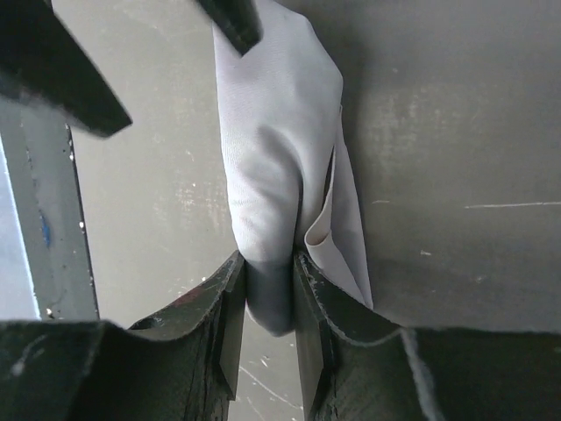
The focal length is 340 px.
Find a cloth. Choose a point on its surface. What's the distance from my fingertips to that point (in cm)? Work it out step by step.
Where the fingertips would meet: at (271, 260), depth ~ 14.9 cm
Cloth: at (293, 199), depth ~ 12.6 cm
Forward = object depth - fingertip depth = 12.6 - 14.9 = -2.3 cm
Right of the fingertips ~ 0.8 cm
Down from the fingertips ~ -2.5 cm
Straight-line distance = sqrt(forward**2 + right**2 + down**2) = sqrt((-2.3)**2 + 0.8**2 + (-2.5)**2) = 3.5 cm
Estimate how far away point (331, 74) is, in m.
0.120
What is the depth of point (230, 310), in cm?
9.5
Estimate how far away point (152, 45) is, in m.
0.180
